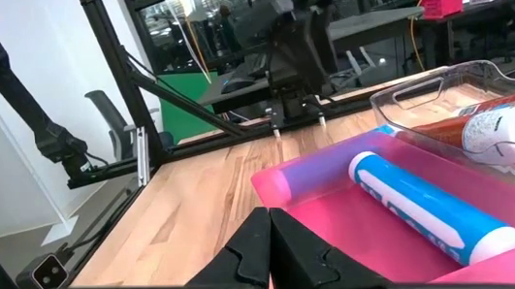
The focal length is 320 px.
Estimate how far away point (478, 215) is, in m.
0.241
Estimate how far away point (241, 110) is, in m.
1.068
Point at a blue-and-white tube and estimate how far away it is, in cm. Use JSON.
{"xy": [472, 236], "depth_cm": 23.0}
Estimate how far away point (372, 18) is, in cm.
104.4
